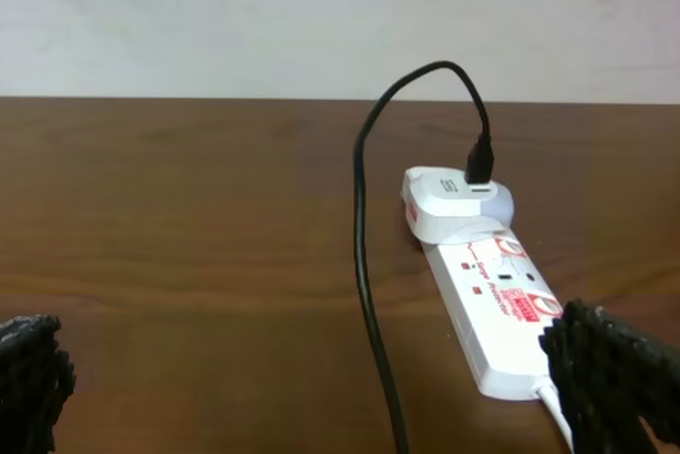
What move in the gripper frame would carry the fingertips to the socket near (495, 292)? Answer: Right by 12.4 cm / down by 12.0 cm / forward by 17.6 cm.
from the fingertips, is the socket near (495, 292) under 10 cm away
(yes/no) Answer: No.
